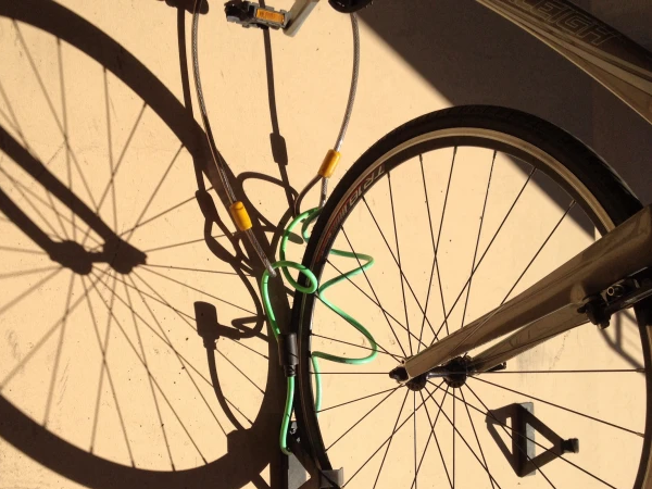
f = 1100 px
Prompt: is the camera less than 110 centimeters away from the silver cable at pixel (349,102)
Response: No.

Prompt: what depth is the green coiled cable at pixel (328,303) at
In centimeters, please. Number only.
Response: 136.6

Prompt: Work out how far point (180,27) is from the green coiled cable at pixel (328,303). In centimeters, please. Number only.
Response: 40.2

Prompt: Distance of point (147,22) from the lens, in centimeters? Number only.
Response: 138.6

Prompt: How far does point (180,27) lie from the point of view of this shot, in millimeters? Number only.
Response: 1410

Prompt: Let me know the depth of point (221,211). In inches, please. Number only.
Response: 55.9

